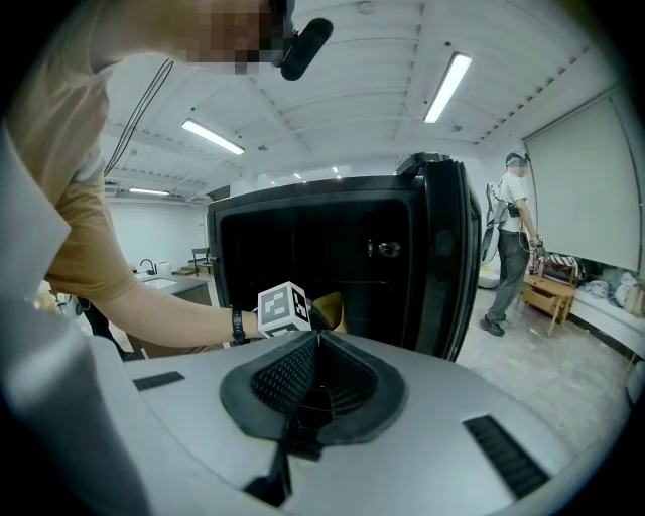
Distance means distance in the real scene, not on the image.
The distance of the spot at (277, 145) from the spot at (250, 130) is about 0.69m.
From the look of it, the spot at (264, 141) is 2.47m from the camera.
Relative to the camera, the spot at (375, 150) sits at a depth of 2.74m.
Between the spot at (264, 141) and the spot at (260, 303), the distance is 3.43m.
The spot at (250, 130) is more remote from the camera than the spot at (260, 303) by 1.85m.
